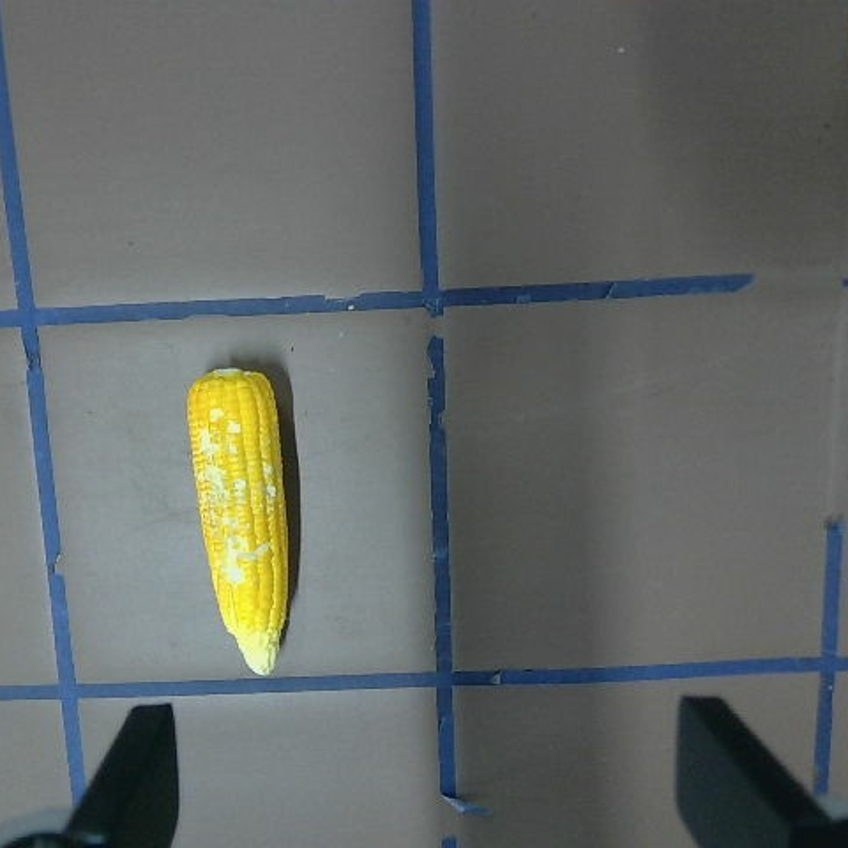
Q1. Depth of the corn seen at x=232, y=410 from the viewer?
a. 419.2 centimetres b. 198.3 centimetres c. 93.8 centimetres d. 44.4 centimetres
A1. d

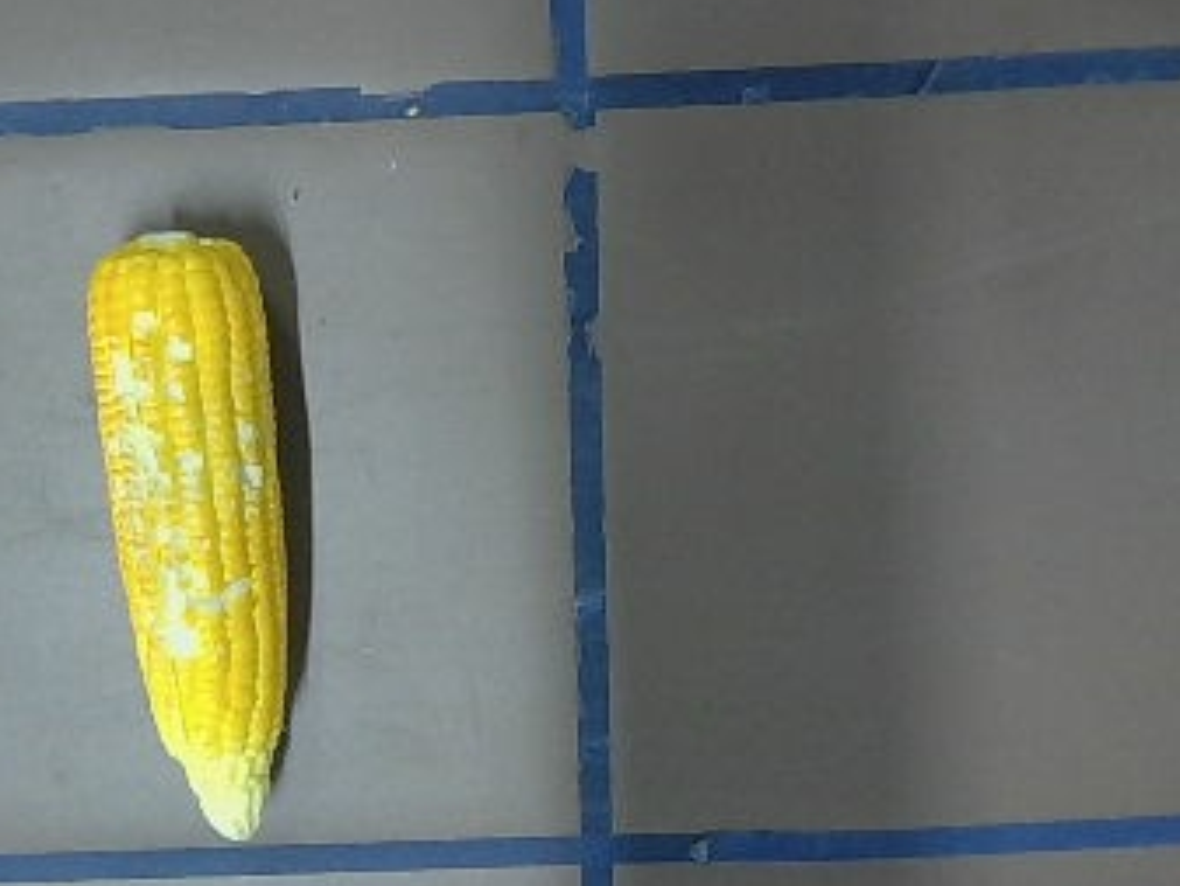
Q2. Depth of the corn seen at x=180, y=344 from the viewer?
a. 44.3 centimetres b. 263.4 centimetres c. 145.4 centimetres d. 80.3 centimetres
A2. a

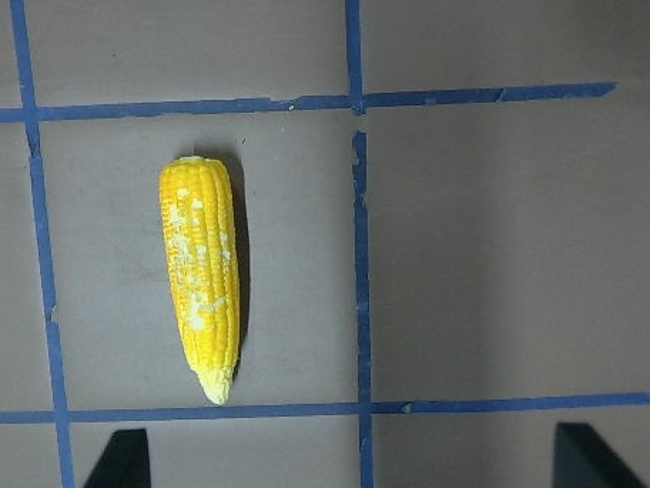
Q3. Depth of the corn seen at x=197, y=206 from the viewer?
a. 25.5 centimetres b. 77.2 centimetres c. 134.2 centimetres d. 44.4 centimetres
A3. d

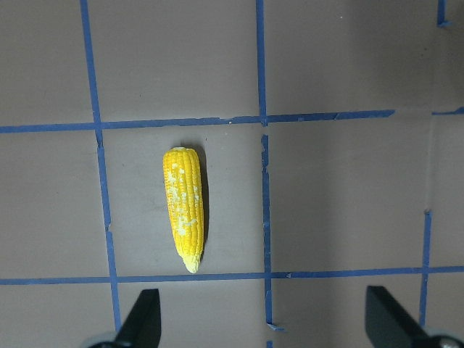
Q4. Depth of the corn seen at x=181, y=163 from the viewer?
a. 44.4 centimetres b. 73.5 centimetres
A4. a

